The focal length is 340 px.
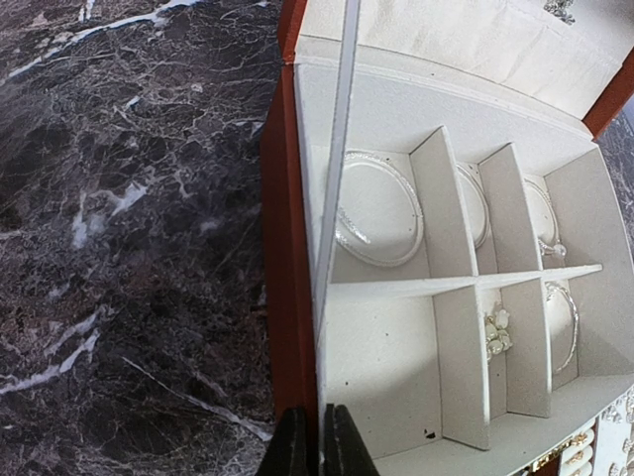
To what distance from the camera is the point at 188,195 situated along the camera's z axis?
0.153 meters

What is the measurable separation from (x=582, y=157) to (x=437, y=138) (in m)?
0.132

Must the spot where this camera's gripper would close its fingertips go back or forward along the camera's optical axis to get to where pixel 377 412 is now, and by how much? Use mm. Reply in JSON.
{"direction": "forward", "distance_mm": 50}

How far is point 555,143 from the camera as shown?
174 millimetres

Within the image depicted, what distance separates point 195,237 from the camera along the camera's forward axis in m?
0.149

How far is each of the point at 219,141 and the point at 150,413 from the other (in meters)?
0.133

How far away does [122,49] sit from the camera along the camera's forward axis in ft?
0.529

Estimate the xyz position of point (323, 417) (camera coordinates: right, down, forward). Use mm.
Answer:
(4, 45, 78)

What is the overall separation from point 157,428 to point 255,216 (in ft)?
0.354

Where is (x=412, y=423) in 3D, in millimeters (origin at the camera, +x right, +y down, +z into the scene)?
(51, 90, 144)

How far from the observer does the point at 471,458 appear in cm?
11.4

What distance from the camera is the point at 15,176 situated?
12.7 centimetres

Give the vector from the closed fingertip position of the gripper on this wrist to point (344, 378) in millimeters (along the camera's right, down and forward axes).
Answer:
(13, 7, 49)

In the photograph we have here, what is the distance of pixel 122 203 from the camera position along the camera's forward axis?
0.467 ft

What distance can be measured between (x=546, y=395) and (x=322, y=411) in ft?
0.449

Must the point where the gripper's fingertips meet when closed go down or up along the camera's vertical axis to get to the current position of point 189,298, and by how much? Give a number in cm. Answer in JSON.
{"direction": "up", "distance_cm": 2.8}

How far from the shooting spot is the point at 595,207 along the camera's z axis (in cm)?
17.7

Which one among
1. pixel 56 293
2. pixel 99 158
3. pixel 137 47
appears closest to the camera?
pixel 56 293

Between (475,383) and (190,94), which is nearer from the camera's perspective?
(475,383)

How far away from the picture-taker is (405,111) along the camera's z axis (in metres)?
0.148

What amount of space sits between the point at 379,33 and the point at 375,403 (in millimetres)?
167

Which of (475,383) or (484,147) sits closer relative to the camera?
(475,383)

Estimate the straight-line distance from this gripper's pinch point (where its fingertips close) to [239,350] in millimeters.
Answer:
60

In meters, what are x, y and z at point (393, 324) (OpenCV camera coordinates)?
(0.040, 0.040, 0.154)

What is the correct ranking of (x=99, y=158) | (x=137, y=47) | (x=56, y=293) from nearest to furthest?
(x=56, y=293) → (x=99, y=158) → (x=137, y=47)

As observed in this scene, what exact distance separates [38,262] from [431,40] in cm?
21.0
